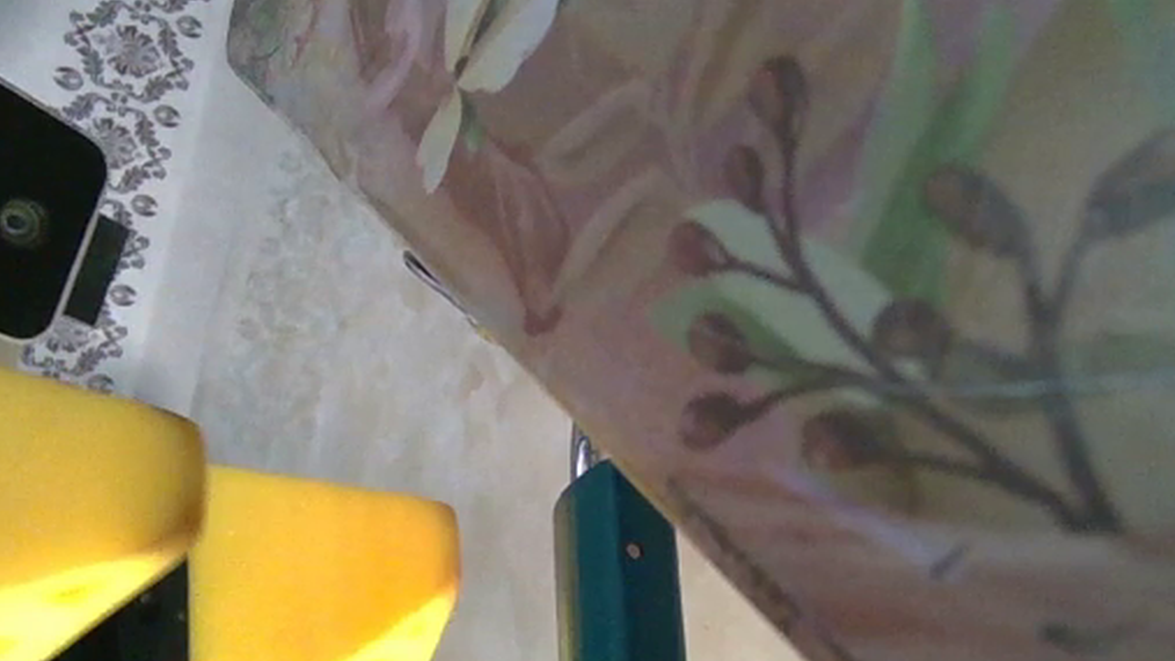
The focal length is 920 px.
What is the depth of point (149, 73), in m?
0.577
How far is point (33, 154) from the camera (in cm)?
16.8
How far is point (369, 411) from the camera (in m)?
0.312
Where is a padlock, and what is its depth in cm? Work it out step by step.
Location: (622, 594)
Edges: (558, 595), (680, 585)
Size in the image = sqrt((680 - 558)**2 + (595 - 585)**2) = 122 px
True size ~ 1.2 cm
Distance = focal length * true size / size in the image = 920 * 1.2 / 122 = 9.0 cm
